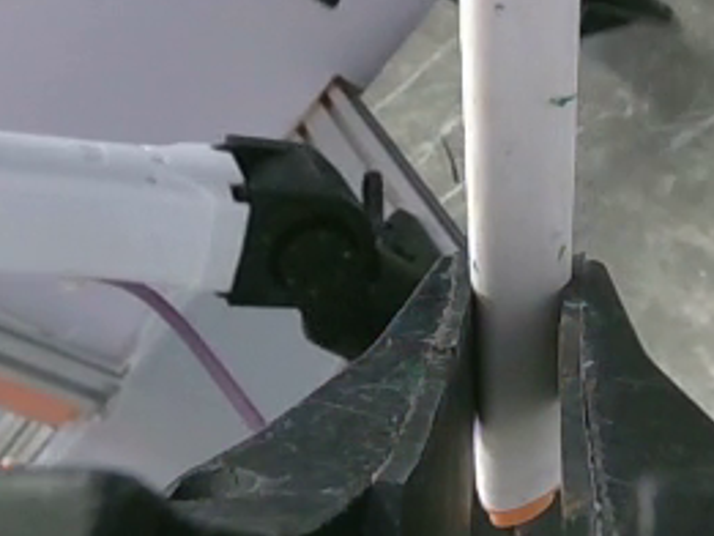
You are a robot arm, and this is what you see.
> Distance of pixel (614, 272) from the lens (mm)?
About 534 mm.
> Distance of the orange-tipped pen at (521, 132) from the lens (mm)?
About 116 mm.
> Distance of pixel (168, 408) from the lens (mm)?
About 816 mm.
